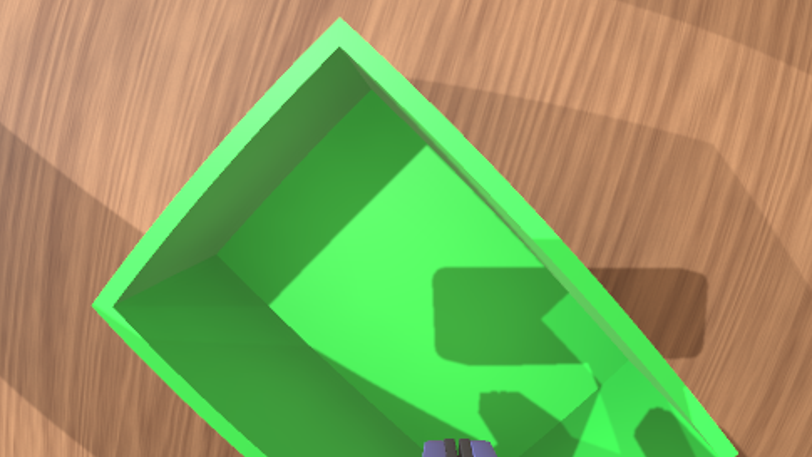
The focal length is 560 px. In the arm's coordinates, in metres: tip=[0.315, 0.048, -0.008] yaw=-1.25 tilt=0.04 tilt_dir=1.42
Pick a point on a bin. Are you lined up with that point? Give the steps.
Bin: at (402, 325)
Where the gripper would land: (443, 343)
Gap right in the image ≈ -0.011 m
Gap up in the image ≈ 0.005 m
Image right, in the arm's axes = (cos(yaw), sin(yaw)) = (cos(-1.25), sin(-1.25)) = (0.315, -0.949)
Image up, in the arm's axes = (-sin(yaw), cos(yaw)) = (0.949, 0.315)
Move = gap right × image right + gap up × image up = -0.011 × (0.315, -0.949) + 0.005 × (0.949, 0.315) = (0.001, 0.012) m
Target = tip + move = (0.315, 0.048) + (0.001, 0.012) = (0.316, 0.060) m
Length of the move = √(0.001² + 0.012²) = 0.012 m
Lined up (within 0.02 m)? 0.012 < 0.02, so yes
